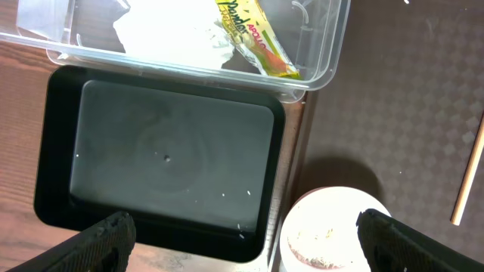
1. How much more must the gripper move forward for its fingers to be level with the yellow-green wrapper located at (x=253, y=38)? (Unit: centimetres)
22.5 cm
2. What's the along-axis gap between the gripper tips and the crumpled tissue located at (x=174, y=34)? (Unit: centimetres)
22.1 cm
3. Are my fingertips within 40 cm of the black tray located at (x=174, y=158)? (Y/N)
Y
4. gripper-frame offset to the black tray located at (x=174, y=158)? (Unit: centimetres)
8.7 cm to the left; 8.9 cm down; 19.5 cm forward
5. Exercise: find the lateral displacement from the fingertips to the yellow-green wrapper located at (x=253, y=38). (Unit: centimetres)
1.2 cm to the right
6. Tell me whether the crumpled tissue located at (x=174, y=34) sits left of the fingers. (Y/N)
Y
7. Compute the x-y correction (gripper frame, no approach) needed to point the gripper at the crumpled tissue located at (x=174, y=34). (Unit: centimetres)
7.6 cm to the left; 5.5 cm up
